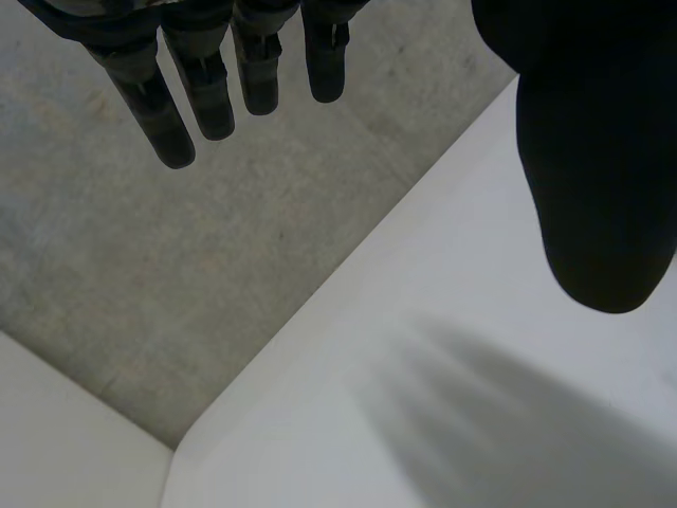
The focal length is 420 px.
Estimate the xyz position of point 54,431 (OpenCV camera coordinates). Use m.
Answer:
(-0.338, 0.206, 0.488)

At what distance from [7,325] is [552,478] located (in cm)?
68.0

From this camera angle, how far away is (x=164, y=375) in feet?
2.070

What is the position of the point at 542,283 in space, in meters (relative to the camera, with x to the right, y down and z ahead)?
(0.132, 0.017, 0.270)

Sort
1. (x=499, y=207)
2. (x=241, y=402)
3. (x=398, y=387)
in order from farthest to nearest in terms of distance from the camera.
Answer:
(x=241, y=402) > (x=499, y=207) > (x=398, y=387)

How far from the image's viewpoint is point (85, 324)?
597 millimetres

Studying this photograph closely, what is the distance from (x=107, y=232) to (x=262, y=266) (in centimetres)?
22.5

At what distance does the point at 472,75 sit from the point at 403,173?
0.202 m

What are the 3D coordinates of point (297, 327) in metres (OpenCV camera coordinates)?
(-0.060, 0.100, 0.597)

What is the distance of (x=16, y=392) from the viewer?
0.494m

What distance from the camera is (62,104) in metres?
0.555

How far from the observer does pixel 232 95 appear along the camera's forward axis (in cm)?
60.4

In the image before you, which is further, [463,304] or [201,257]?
[201,257]

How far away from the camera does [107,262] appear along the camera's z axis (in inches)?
23.34

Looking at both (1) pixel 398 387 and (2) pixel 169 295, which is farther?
(2) pixel 169 295

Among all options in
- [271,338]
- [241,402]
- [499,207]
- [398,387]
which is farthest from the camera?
[271,338]

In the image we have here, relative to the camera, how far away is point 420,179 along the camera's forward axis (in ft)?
2.225

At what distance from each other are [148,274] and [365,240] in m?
0.330

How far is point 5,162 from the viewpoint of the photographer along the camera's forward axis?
548mm

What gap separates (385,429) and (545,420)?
112mm

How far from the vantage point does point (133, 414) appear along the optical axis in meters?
0.625

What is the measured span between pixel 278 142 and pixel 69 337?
1.366 ft

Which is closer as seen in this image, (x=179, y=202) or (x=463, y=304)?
(x=463, y=304)
